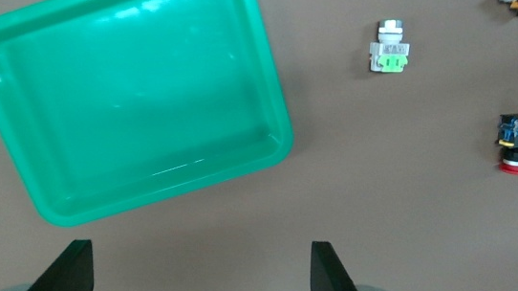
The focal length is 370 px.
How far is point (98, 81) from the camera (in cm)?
45.1
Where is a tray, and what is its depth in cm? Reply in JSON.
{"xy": [131, 90], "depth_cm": 45.6}
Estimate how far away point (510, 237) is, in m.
0.553
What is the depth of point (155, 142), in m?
0.476
